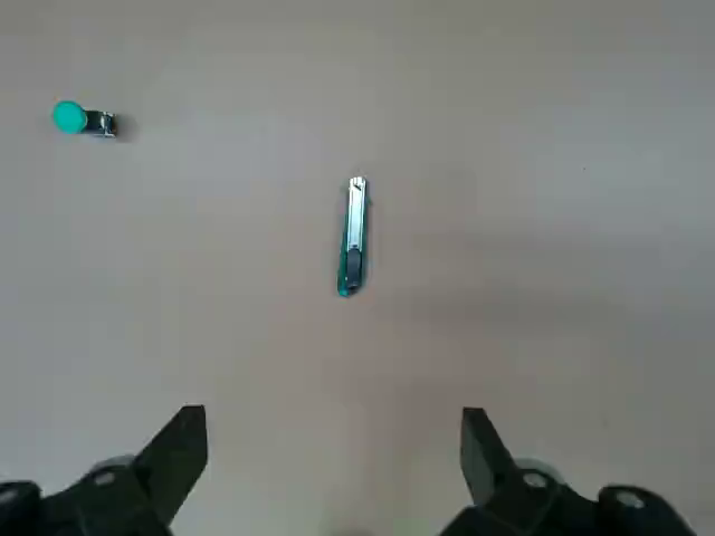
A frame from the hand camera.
Please tell me the depth of the knife located at (351,236) as seen from the camera. Answer in cm. No need to be exact.
62 centimetres
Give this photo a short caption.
Two small objects before a robot gripper
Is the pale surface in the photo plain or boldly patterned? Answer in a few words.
Plain, with soft shadows
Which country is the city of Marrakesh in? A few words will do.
Morocco
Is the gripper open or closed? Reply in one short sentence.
The gripper is open, with a wide gap between its two black fingers.
Estimate how far from the lens the point at (419,350) is. Answer in cm. No need to be exact.
66 centimetres
Say the depth of the point at (303,486). Answer in cm. No need to be exact.
70 centimetres
